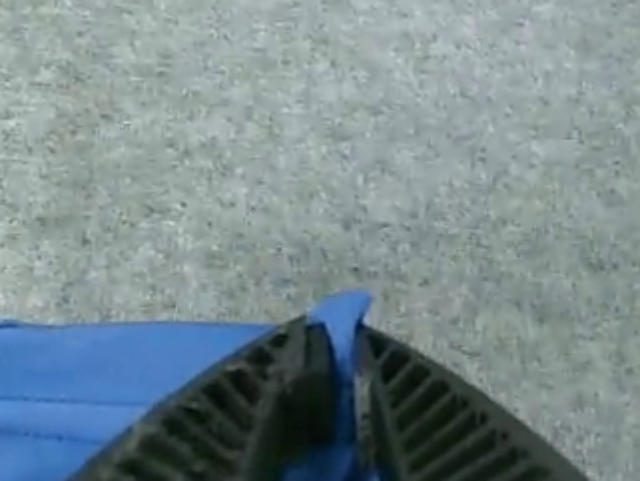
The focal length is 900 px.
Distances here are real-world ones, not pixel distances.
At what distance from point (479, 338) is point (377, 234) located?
50mm

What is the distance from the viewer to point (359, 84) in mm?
336

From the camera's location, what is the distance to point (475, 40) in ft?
1.140

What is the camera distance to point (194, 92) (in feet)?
1.082

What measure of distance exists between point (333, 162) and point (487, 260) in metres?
0.065

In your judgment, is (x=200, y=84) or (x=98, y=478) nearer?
(x=98, y=478)

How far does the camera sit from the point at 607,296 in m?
0.318

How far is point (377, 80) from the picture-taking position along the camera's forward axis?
0.338m

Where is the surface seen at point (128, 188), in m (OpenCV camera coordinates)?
(-0.065, -0.018, 0.316)

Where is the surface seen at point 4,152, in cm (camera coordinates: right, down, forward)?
(-10.7, -3.0, 31.6)

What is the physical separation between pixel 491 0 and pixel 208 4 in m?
0.112

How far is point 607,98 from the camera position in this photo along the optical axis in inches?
13.55

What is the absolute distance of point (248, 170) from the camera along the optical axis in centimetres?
32.2

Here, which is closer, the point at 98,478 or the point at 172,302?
the point at 98,478

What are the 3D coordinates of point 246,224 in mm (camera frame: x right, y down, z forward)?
(-25, -6, 315)

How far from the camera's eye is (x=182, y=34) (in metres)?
0.337

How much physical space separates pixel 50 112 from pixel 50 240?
4.7 cm

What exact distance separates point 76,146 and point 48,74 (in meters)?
0.030

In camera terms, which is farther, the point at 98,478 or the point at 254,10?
the point at 254,10

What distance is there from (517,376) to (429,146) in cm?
8.8

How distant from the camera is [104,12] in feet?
1.106
